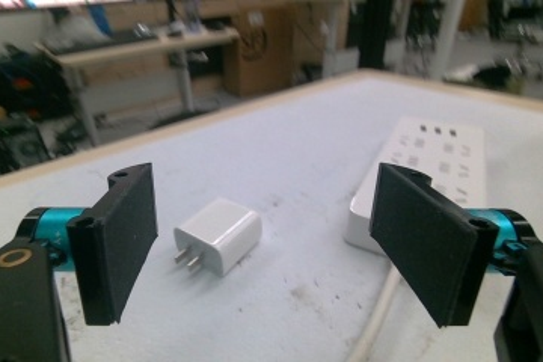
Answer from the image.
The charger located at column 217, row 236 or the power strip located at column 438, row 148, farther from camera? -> the power strip
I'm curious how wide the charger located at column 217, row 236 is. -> 6.0 centimeters
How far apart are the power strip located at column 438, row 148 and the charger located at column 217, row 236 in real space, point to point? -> 23.5 centimeters
